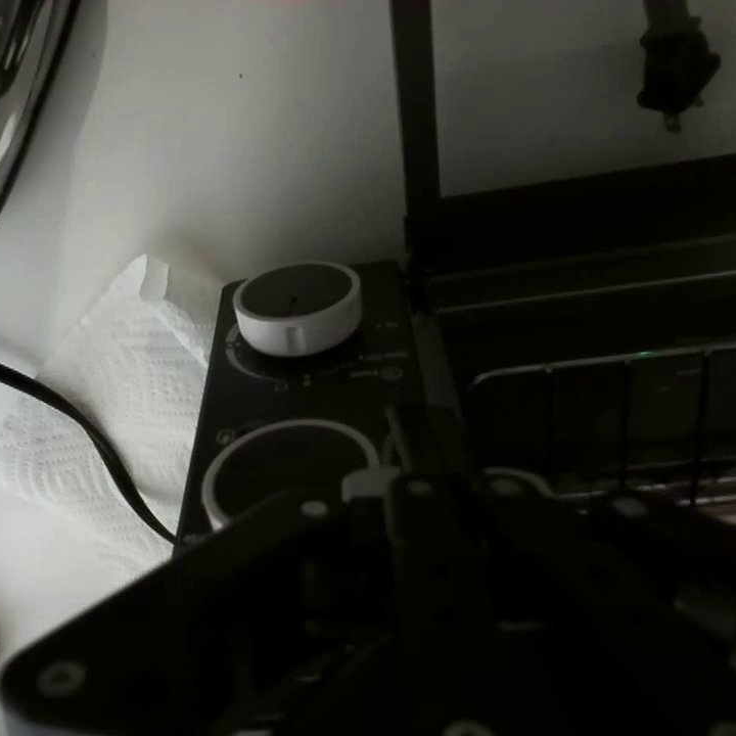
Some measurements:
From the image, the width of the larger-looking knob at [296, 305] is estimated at four centimetres.
